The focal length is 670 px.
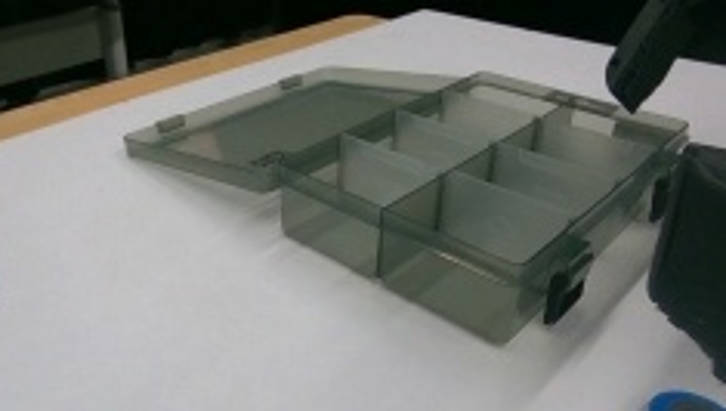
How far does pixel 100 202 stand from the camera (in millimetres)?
363

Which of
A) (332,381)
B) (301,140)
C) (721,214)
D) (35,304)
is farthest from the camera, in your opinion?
(301,140)

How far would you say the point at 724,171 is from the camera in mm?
73

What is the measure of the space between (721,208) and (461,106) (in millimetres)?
355

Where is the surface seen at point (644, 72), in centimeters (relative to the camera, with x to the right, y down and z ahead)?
(10.3, -4.9, 26.2)

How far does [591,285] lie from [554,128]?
0.109 metres

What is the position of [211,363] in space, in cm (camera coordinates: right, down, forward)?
(-6.0, 6.2, 26.2)

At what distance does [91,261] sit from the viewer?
31.4 cm

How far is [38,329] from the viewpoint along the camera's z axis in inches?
10.62

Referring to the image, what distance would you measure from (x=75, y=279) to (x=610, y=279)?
25.0 cm

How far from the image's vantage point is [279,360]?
26.6cm

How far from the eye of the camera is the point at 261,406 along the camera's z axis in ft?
0.801

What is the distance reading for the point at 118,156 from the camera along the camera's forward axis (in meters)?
0.415

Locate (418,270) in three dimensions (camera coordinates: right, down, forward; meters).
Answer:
(0.023, 0.028, 0.298)

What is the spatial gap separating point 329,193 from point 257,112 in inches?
7.33

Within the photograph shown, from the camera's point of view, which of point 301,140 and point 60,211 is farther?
point 301,140

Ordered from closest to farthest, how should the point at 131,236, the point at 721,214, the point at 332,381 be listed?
the point at 721,214
the point at 332,381
the point at 131,236

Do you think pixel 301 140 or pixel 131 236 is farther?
pixel 301 140

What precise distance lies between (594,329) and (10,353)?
242mm

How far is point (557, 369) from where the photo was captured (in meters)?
0.275

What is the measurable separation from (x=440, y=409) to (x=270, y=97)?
30.8 centimetres

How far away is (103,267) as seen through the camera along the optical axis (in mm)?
311

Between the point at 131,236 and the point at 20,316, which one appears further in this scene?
the point at 131,236
